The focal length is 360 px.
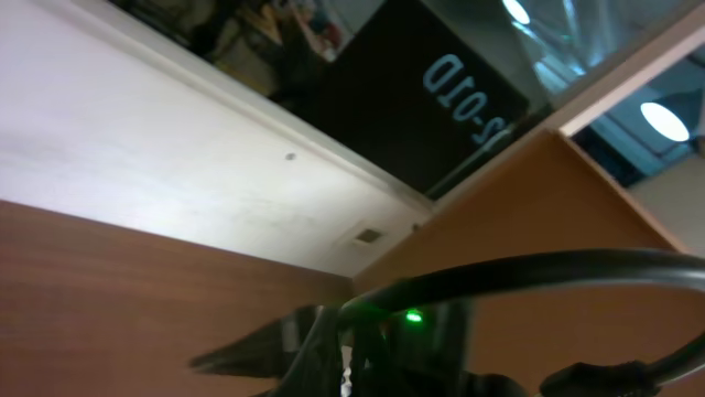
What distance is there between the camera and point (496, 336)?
92.5 cm

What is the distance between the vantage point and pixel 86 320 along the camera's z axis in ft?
1.92

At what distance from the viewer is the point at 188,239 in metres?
0.84

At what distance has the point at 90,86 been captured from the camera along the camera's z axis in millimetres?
512

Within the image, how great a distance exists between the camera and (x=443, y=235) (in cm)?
111.8

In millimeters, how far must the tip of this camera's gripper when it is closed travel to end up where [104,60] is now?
572

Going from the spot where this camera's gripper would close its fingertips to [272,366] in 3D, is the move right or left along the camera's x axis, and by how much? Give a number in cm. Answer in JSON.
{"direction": "left", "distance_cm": 6.8}

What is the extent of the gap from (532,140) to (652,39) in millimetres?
355

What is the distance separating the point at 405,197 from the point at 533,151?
0.38 metres

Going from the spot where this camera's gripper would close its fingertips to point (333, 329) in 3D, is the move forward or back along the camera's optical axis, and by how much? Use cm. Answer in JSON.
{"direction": "back", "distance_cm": 1.7}

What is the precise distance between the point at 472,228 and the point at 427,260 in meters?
0.17

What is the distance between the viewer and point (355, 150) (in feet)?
2.87

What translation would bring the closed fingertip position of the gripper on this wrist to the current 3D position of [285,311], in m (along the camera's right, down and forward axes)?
(-0.177, 0.262, 0.848)

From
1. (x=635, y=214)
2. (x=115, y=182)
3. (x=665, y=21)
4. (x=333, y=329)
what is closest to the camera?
(x=333, y=329)

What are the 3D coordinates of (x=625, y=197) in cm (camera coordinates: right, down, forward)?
(62.9, -0.3, 81.9)

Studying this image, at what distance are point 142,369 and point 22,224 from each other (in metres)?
0.32

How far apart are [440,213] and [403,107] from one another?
44.7 centimetres

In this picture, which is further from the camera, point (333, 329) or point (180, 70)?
point (180, 70)

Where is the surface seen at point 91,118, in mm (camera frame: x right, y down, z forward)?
(-404, -125, 548)

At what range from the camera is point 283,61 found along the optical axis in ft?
2.12

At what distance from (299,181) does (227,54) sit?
11.97 inches

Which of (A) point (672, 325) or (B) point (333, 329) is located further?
(A) point (672, 325)

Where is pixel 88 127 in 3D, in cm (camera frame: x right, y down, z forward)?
(-41.6, -11.3, 55.7)

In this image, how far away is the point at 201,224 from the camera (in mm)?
812

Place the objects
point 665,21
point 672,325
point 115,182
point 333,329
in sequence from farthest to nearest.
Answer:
point 665,21 > point 672,325 > point 115,182 > point 333,329

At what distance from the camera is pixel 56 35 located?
45.3 centimetres

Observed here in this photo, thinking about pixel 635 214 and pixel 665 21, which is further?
pixel 665 21
